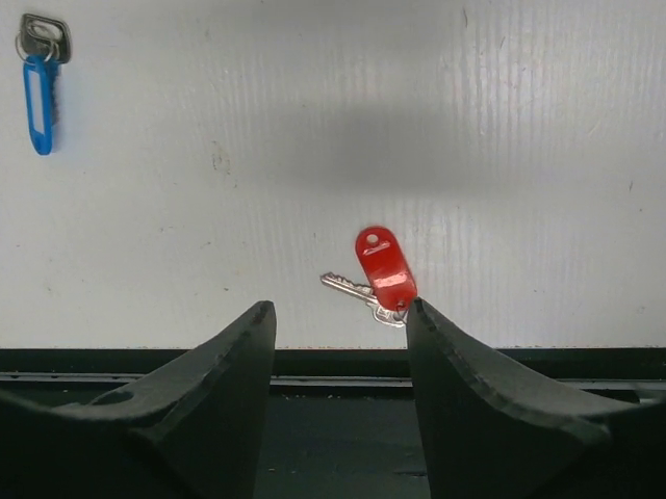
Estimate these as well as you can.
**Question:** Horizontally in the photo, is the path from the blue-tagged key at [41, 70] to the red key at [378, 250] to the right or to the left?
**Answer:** right

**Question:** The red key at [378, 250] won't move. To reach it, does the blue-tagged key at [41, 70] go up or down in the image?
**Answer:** down

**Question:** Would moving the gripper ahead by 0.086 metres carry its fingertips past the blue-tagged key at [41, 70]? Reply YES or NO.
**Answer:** NO

